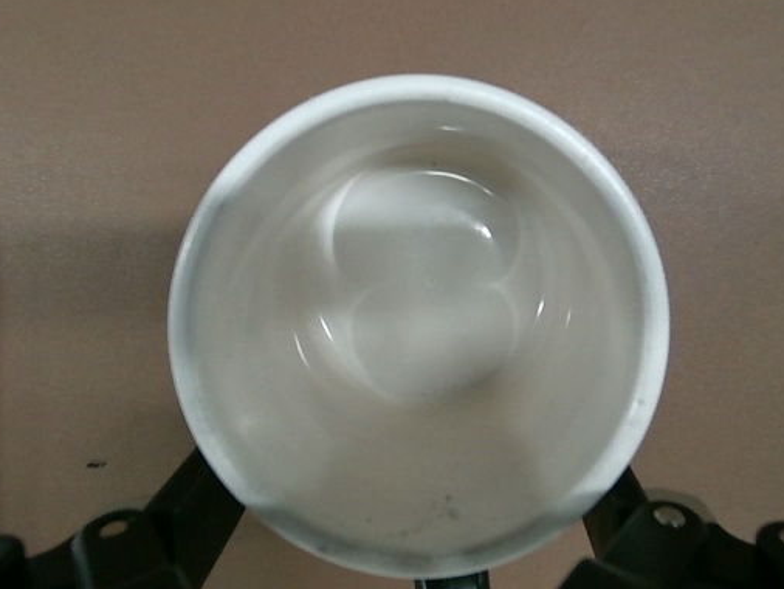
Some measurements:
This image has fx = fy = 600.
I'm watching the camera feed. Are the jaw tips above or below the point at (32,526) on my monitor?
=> Above.
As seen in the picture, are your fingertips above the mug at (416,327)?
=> No.
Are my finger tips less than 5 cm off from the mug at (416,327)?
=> Yes.
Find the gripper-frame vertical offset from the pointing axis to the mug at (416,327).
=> 2.3 cm up.
